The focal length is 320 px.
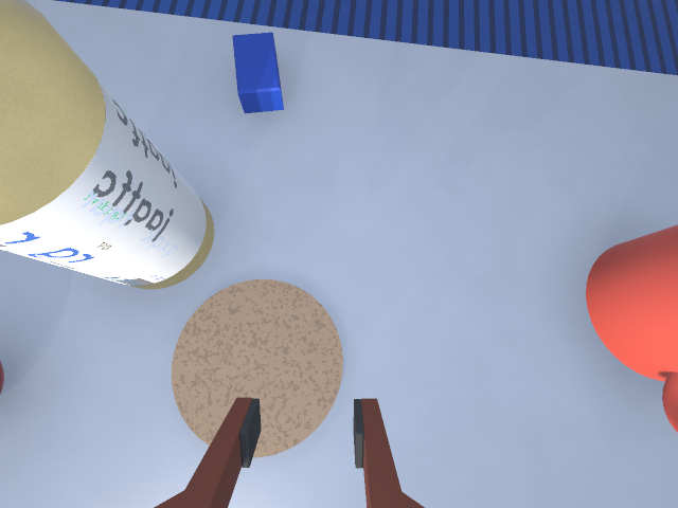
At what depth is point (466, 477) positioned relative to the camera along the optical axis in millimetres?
172

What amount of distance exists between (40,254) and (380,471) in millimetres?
130

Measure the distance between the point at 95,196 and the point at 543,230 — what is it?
0.238 metres

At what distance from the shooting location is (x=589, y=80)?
246 millimetres

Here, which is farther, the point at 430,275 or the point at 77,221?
the point at 430,275

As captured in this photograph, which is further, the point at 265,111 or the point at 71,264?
the point at 265,111

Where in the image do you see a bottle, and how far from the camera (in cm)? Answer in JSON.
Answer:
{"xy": [86, 169], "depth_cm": 9.6}

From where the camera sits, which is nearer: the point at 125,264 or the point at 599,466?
the point at 125,264

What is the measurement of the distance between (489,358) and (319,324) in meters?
0.101

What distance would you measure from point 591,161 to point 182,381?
0.298 m

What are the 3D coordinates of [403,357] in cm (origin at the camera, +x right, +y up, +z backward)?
(3.7, -6.0, -18.7)

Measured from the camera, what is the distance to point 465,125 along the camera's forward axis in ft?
0.755

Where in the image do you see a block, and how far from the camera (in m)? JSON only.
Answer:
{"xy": [257, 72], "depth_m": 0.208}

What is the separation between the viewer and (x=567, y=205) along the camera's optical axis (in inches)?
8.56

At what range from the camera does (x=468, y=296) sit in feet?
0.650

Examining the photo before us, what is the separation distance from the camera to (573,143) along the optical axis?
231mm

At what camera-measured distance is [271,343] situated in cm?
18.1

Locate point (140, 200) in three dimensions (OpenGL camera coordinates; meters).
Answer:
(-0.075, 0.020, -0.123)

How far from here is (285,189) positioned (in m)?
0.210

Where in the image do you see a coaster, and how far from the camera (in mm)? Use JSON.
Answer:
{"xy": [259, 360], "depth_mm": 179}
